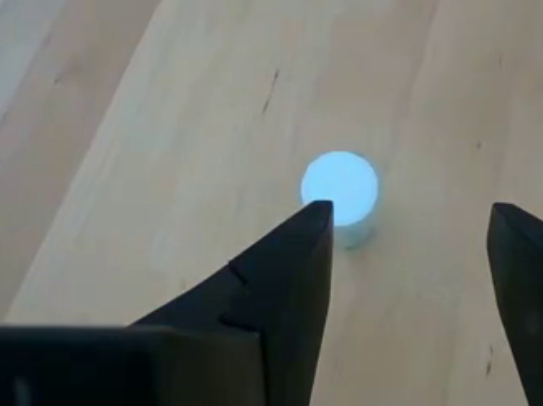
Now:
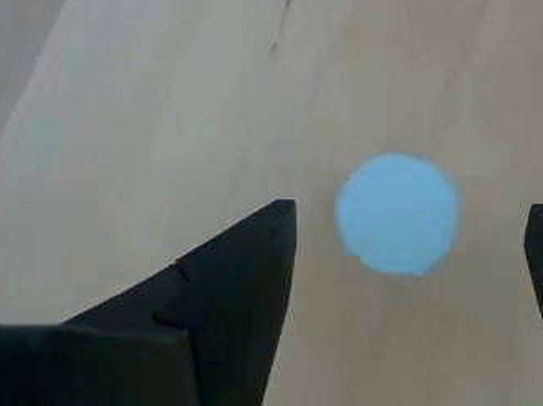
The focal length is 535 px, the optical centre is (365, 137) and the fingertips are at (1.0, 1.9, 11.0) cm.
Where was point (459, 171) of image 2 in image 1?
[406, 183]
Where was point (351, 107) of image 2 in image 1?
[323, 144]
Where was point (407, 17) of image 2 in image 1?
[362, 76]
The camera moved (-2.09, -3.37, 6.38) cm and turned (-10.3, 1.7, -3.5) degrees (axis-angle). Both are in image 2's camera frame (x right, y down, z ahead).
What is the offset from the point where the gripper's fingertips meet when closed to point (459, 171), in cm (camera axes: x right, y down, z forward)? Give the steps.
Same point in image 1: (406, 183)
Lens distortion: small
With the camera's turn undone = (406, 183) rotated by (10.3, -1.7, 3.5) degrees = (390, 89)
Disparity in y = 89 − 171 = -82 px
Pixels from centre = 89 − 137 = -48 px
Depth = (focal length × move down − pixels from centre × move ahead) / disparity = (535 × (-3.37) − (-48) × 6.38) / (-82) = (-1802.95 − (-306.24)) / (-82) = -1496.71 / (-82) = 18.3 cm
Right of the camera = (x − centre x) × depth / focal length = (459 − 365) × 18.3 / 535 = 3.2 cm
Down from the camera = (y − centre y) × depth / focal length = (171 − 137) × 18.3 / 535 = 1.2 cm
From the fingertips = (right, down, depth) − fingertips = (3.2, 1.2, 18.3) − (1.0, 1.9, 11.0) = (2.2, -0.7, 7.3) cm
Between the fingers? no
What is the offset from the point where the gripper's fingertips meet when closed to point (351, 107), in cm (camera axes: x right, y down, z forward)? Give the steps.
Same point in image 1: (323, 144)
Lens distortion: small
With the camera's turn undone = (323, 144) rotated by (10.3, -1.7, 3.5) degrees = (309, 44)
Disparity in y = 44 − 107 = -63 px
Pixels from centre = 44 − 137 = -93 px
Depth = (focal length × move down − pixels from centre × move ahead) / disparity = (535 × (-3.37) − (-93) × 6.38) / (-63) = (-1802.95 − (-593.34)) / (-63) = -1209.61 / (-63) = 19.2 cm
Right of the camera = (x − centre x) × depth / focal length = (351 − 365) × 19.2 / 535 = -0.5 cm
Down from the camera = (y − centre y) × depth / focal length = (107 − 137) × 19.2 / 535 = -1.1 cm
From the fingertips = (right, down, depth) − fingertips = (-0.5, -1.1, 19.2) − (1.0, 1.9, 11.0) = (-1.5, -3.0, 8.2) cm
Between the fingers? no
